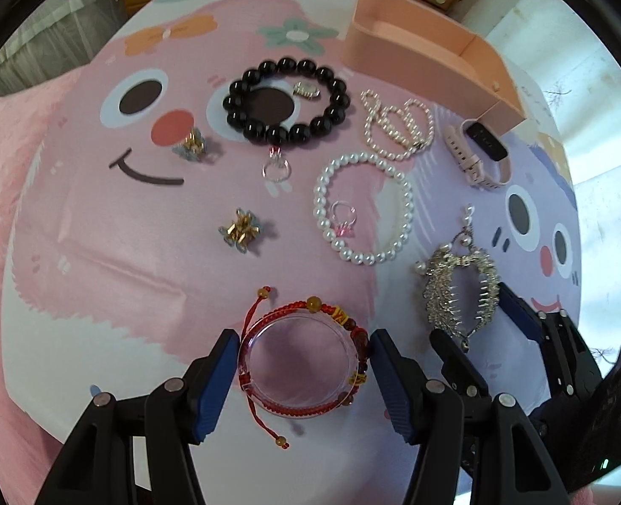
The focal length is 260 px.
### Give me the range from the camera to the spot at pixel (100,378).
13.3 cm

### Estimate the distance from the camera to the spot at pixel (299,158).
18.1 cm

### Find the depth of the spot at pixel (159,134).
16.8 cm

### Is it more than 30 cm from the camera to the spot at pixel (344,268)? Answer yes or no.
no

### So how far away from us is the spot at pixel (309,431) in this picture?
15.5 cm

